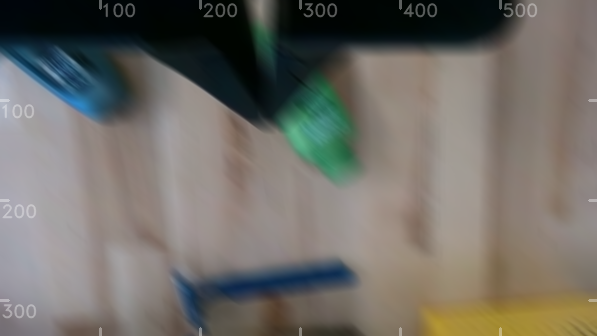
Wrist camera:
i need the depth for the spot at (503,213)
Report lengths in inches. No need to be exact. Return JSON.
{"result_in": 8}
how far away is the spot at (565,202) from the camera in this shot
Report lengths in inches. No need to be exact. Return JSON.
{"result_in": 8}
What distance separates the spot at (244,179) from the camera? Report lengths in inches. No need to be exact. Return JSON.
{"result_in": 8}
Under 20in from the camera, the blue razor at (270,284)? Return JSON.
{"result": true}
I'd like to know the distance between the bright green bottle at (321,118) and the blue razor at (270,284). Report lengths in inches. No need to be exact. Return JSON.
{"result_in": 4}
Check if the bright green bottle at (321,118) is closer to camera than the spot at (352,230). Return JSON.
{"result": true}
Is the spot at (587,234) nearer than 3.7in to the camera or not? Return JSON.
{"result": false}
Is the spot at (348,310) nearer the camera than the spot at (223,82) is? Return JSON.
{"result": false}
